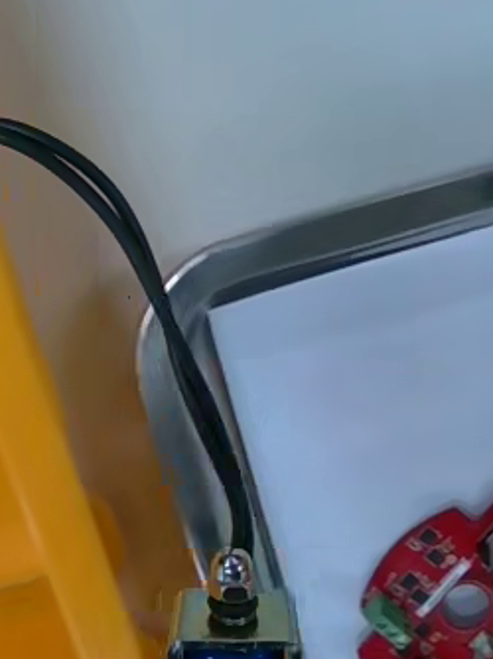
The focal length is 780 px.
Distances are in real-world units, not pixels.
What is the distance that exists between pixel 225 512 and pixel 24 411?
86mm

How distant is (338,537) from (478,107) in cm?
15.8

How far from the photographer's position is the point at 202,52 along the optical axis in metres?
0.238

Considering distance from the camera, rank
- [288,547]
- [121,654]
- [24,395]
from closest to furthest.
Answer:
[24,395] < [121,654] < [288,547]

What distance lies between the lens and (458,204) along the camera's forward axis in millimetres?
227

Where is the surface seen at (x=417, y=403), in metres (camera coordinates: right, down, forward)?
(0.060, 0.026, 0.274)

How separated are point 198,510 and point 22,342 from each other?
89 millimetres

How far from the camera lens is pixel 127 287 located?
254mm

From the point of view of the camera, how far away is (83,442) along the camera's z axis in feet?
0.873

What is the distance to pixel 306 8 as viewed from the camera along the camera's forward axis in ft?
0.782

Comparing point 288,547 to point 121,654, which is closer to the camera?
point 121,654

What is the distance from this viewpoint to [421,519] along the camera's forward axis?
11.31 inches

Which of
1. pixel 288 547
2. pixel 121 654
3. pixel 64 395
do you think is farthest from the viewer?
pixel 288 547

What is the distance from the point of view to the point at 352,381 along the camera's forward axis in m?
0.269

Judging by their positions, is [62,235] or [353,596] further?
[353,596]

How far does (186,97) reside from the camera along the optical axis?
24.1cm

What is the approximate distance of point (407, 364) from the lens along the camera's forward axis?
0.886 feet

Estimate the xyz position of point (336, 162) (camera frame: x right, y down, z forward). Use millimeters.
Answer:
(29, -54, 251)

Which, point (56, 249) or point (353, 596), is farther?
point (353, 596)

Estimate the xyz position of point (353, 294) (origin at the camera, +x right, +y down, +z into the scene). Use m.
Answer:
(0.036, -0.011, 0.261)

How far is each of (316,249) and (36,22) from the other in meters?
0.107

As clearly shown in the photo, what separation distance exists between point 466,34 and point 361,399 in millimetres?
124

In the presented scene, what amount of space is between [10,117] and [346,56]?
105 millimetres
